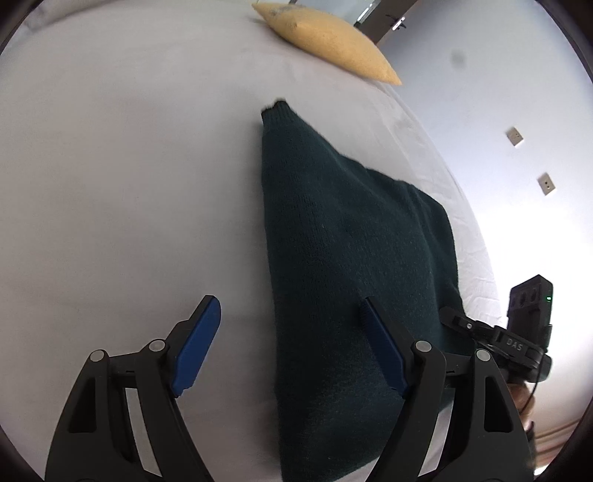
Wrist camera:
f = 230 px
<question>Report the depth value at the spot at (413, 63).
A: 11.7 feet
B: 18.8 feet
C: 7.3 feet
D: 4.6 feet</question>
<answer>D</answer>
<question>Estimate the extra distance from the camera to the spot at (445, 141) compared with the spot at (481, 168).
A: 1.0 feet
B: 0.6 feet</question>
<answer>B</answer>
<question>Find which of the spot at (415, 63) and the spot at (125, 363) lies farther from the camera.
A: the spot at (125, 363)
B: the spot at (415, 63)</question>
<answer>B</answer>
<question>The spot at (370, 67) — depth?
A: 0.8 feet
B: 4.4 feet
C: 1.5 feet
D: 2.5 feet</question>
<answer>C</answer>
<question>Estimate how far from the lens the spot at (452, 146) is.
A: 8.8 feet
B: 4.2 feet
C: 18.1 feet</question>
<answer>B</answer>
